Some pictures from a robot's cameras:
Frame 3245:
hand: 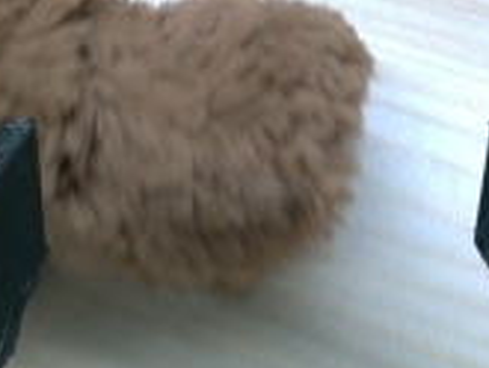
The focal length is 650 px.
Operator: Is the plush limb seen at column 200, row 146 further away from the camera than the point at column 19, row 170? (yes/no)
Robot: yes
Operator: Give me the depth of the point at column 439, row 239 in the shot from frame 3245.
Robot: 18.0 cm
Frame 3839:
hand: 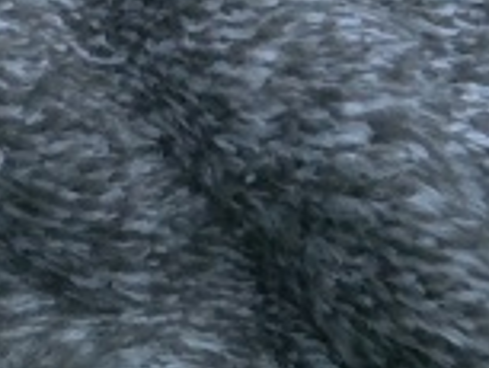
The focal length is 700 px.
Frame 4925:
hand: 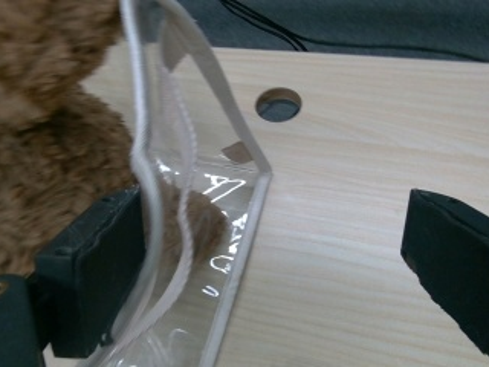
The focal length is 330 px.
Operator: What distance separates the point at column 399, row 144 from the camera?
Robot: 31.1 cm
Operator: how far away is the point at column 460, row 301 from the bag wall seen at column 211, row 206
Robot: 22.7 cm
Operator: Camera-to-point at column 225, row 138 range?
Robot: 34.2 cm
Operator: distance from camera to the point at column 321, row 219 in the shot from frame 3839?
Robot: 8.5 cm
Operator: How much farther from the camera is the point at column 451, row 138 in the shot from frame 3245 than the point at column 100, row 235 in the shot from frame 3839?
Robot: 10.2 cm
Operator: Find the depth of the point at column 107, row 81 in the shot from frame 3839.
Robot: 9.7 cm
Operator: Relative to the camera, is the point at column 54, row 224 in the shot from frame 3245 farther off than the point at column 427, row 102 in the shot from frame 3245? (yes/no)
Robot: no
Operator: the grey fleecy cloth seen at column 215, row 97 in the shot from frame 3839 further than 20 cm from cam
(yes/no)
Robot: no
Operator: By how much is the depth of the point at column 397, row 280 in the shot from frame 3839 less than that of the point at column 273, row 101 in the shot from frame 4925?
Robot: 28.5 cm
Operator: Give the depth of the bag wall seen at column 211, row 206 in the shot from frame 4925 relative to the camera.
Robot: 28.7 cm
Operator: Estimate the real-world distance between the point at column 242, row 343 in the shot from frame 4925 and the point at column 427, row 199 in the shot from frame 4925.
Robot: 20.1 cm
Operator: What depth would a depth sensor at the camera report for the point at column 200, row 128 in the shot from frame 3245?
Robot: 15.4 cm
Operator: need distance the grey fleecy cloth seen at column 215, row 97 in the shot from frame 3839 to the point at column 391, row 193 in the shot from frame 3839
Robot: 2.4 cm
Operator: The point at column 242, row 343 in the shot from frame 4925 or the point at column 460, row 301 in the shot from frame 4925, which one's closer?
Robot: the point at column 460, row 301 in the shot from frame 4925
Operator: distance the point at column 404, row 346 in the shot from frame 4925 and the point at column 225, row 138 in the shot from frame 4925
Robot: 23.5 cm
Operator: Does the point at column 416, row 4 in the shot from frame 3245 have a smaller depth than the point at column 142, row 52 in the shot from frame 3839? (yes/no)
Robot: no
